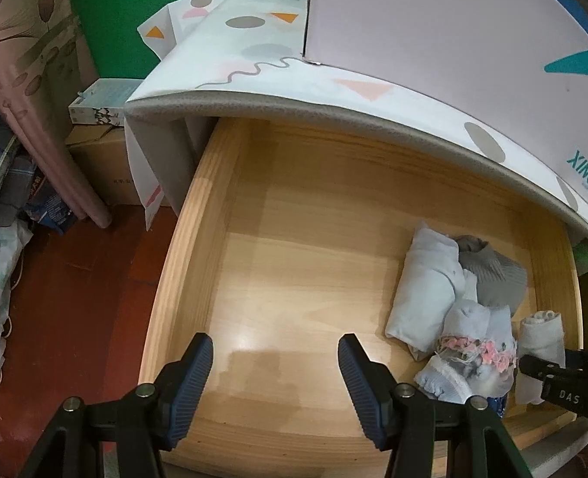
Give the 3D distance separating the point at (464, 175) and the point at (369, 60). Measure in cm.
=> 22.9 cm.
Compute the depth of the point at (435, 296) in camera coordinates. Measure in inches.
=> 7.3 in.
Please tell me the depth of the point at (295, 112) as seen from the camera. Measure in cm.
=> 11.5 cm.
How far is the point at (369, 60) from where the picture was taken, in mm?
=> 123 mm.
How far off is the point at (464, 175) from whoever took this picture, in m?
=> 0.278 m.
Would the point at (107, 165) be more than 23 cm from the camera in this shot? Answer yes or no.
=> Yes.
